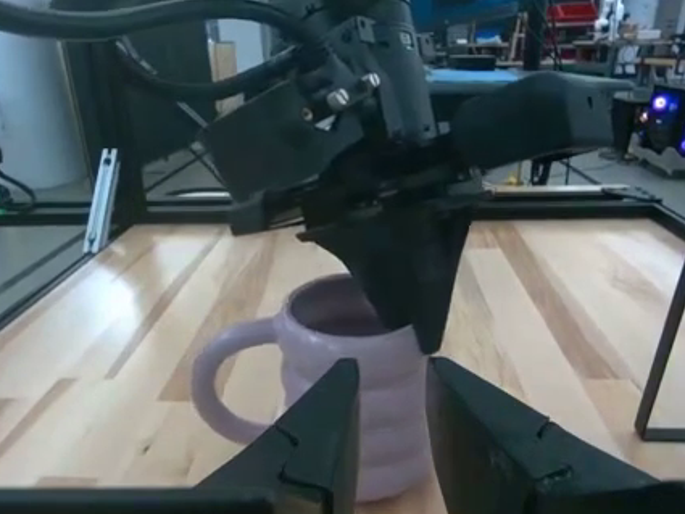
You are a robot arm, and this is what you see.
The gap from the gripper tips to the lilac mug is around thirteen centimetres.
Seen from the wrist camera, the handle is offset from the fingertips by six centimetres left.
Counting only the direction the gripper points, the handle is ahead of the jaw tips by fourteen centimetres.
